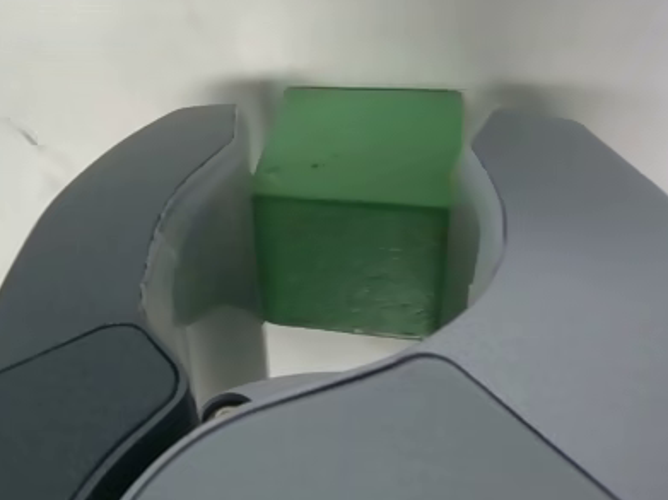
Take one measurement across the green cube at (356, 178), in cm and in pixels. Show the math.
Physical span: about 5.4 cm
Endpoints: (338, 330), (368, 89)
Span in pixels = sqrt((368 - 338)^2 + (330 - 89)^2) = 243 px
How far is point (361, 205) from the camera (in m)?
0.118
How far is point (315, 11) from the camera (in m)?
0.147
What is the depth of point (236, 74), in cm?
16.1
